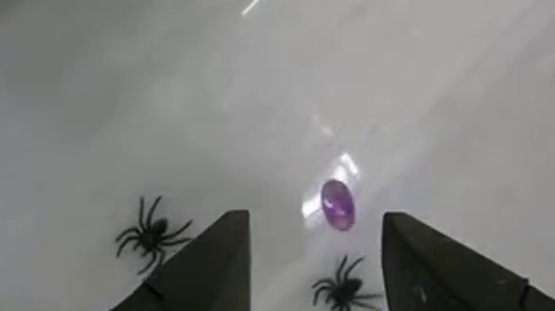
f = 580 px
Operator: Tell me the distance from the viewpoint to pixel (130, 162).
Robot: 25.8 cm
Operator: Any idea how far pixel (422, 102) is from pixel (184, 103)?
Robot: 11.5 cm
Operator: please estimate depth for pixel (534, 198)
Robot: 28.8 cm
